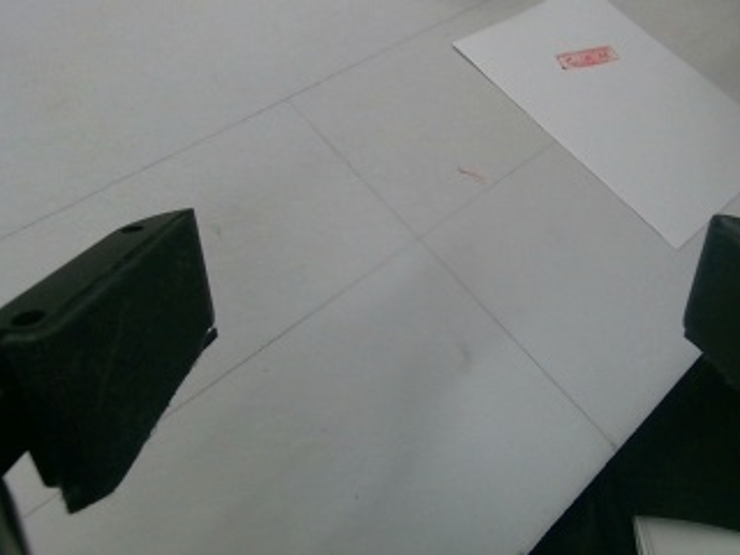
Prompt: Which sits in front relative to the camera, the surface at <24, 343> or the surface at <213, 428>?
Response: the surface at <24, 343>

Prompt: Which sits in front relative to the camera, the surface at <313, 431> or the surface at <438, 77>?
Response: the surface at <313, 431>

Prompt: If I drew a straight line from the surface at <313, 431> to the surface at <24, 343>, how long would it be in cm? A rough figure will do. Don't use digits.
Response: twelve centimetres

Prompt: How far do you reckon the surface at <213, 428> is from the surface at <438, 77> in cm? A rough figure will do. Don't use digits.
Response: nineteen centimetres

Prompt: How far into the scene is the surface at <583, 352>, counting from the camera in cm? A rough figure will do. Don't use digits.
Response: nineteen centimetres

